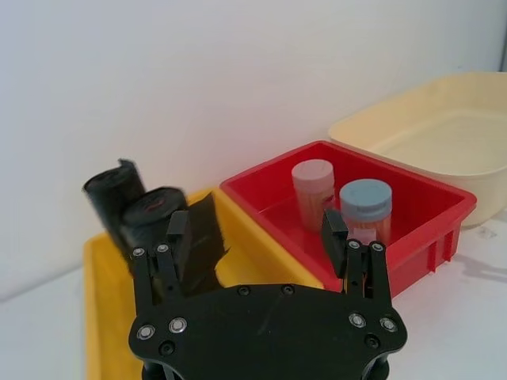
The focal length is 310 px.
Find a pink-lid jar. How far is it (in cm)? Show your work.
Pixel: (313, 184)
Edges: (310, 159), (319, 230)
Size in the image = √((319 - 310)² + (230 - 159)²) = 72 px
Real size ≈ 9.0 cm
Distance = focal length · real size / size in the image = 310 · 9.0 / 72 = 38.8 cm
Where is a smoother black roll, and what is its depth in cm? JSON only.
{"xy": [156, 216], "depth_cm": 20.6}
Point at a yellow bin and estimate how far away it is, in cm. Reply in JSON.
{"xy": [99, 313], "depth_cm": 27.9}
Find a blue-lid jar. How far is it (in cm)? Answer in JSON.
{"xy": [366, 203], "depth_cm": 29.8}
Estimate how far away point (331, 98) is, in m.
0.562
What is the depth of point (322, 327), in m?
0.099
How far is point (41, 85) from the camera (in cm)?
36.2
